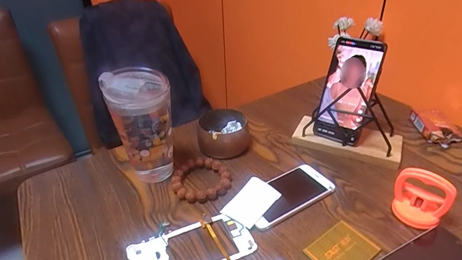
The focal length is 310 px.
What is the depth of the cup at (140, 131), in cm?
45.5
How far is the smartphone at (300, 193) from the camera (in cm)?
44.2
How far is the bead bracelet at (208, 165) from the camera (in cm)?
46.7
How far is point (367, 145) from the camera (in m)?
0.47
